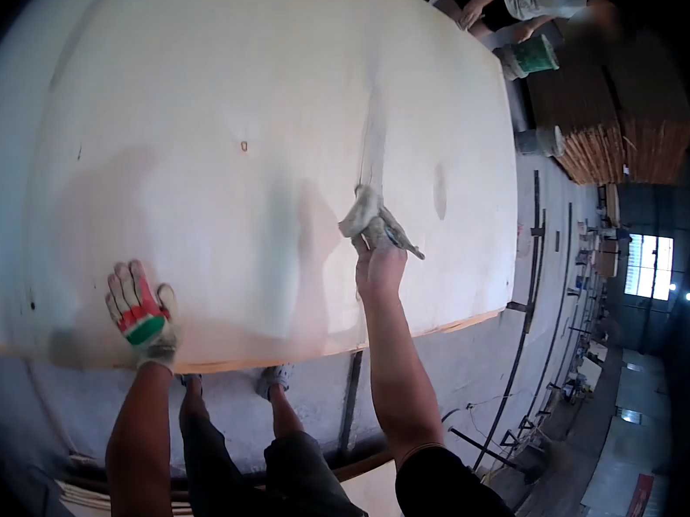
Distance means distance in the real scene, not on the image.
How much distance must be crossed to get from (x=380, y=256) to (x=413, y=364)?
174mm

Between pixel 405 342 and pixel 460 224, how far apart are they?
21.02 inches

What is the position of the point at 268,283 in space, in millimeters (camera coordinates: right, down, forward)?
(-153, 50, 517)

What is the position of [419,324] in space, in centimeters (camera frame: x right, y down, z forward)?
(21.5, 19.2, 73.7)

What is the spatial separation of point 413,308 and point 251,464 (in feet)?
4.316

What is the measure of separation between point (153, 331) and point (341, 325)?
40.5 centimetres

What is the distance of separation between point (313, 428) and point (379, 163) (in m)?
1.411

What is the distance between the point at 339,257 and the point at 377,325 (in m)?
0.221

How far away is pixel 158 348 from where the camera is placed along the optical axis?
372 mm

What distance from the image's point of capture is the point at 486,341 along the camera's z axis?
2.044 m

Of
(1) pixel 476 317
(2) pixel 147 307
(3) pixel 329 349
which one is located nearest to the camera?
(2) pixel 147 307

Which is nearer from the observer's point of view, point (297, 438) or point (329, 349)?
point (329, 349)

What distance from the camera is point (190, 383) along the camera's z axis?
869mm

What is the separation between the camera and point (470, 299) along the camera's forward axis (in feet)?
2.769

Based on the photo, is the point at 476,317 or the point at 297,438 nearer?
the point at 297,438

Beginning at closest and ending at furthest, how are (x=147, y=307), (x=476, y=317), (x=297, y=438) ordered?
(x=147, y=307), (x=297, y=438), (x=476, y=317)

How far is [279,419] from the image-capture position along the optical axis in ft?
2.917

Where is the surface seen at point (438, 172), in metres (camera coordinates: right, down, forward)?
(0.271, -0.251, 0.721)

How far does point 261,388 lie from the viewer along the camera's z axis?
1118 millimetres

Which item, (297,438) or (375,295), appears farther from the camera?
(297,438)

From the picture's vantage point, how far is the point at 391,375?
367 millimetres

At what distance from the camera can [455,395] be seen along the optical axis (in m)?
1.876

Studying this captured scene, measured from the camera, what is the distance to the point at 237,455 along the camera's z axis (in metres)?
1.078
